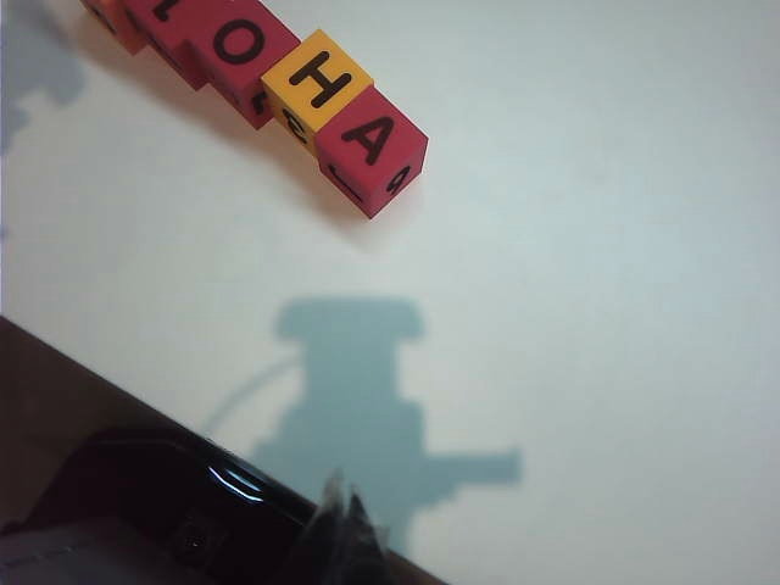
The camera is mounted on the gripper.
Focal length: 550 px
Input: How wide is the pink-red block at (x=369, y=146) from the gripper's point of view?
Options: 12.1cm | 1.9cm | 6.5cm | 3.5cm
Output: 6.5cm
